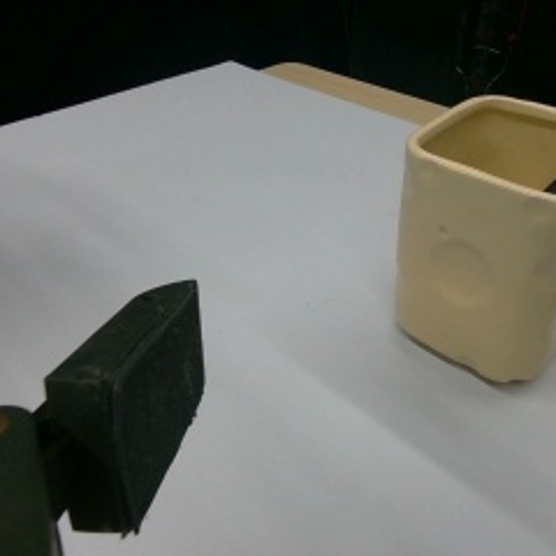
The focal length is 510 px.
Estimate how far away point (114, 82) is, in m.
1.048
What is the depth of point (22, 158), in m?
0.442
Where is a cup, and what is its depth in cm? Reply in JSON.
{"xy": [501, 242], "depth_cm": 19.6}
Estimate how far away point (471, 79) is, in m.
1.909
